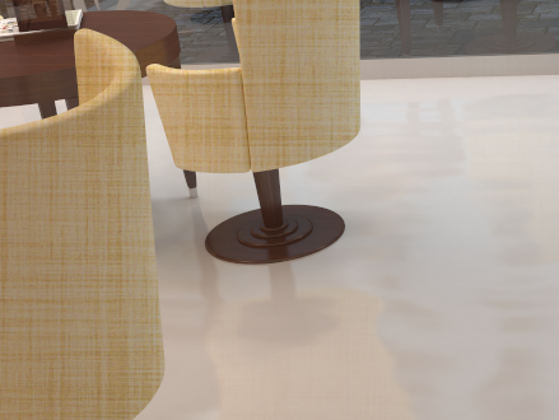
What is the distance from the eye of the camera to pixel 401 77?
17.8ft

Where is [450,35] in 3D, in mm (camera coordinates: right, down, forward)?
(803, -826, 5286)

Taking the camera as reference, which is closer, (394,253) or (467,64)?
(394,253)

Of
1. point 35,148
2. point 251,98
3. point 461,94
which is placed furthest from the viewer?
point 461,94

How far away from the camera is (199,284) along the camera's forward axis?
359 centimetres

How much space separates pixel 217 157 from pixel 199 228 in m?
0.62

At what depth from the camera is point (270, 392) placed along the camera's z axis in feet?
9.57

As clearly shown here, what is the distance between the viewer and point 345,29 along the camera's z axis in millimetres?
3422

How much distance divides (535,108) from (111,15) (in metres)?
1.80

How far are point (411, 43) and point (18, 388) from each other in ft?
12.1

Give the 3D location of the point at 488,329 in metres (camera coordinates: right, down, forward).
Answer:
(0.57, 0.33, 3.05)

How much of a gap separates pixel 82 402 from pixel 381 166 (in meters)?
2.43

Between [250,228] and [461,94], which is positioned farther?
[461,94]

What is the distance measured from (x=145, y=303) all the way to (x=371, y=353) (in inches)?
38.6

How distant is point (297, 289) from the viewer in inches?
136

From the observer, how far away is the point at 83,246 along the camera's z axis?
201 centimetres

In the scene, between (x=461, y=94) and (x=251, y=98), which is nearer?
(x=251, y=98)

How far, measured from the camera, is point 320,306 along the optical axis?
333 cm

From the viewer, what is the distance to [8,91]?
356 centimetres

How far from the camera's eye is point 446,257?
3515mm

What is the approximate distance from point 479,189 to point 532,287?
817 mm

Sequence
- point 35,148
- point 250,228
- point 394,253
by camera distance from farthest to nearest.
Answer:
point 250,228
point 394,253
point 35,148

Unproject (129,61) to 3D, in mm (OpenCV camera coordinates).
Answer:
(-284, -283, 2214)
